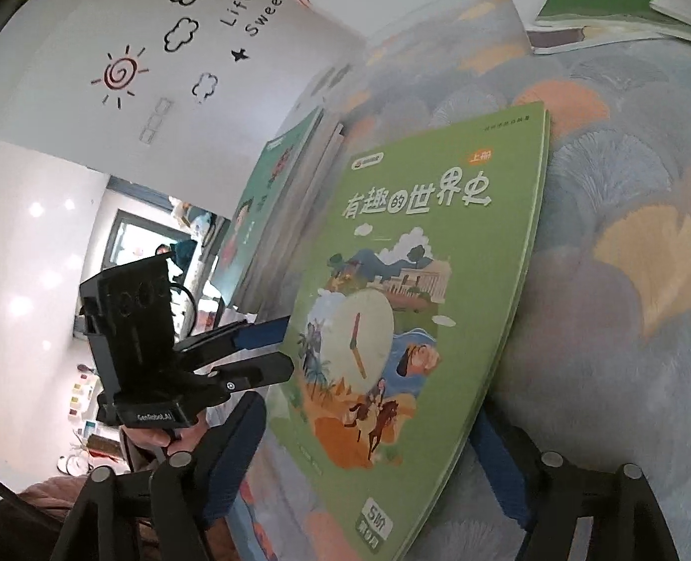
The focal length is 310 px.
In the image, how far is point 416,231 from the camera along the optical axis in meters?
0.133

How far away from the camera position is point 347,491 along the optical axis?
0.112m

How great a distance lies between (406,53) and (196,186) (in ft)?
4.704

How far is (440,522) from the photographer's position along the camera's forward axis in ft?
0.262

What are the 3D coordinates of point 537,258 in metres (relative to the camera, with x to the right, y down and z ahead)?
(0.063, -0.009, 0.088)

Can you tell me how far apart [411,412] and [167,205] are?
475.9 centimetres

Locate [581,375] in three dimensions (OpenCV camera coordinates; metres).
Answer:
(0.065, 0.025, 0.064)

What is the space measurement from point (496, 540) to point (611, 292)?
3.30 inches

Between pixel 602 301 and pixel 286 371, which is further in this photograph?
pixel 286 371

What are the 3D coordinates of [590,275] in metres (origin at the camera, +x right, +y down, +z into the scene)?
(0.073, -0.003, 0.070)

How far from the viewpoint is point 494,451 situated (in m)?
0.068

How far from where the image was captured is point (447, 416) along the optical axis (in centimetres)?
9.0

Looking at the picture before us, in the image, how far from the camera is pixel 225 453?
70 millimetres

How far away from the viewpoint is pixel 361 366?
0.433 feet

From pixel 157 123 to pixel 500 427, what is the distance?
5.636 feet

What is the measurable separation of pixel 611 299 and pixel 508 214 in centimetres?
4.7

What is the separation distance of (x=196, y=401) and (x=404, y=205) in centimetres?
14.4

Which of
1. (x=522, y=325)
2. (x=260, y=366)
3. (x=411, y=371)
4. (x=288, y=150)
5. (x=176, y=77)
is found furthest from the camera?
(x=176, y=77)

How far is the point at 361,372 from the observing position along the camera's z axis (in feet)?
0.427

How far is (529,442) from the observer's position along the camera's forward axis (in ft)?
0.208

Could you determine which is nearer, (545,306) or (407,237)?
(545,306)

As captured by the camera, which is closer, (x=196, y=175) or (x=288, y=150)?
(x=288, y=150)

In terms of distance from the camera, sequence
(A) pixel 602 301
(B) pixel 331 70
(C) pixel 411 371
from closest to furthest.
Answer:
(A) pixel 602 301, (C) pixel 411 371, (B) pixel 331 70
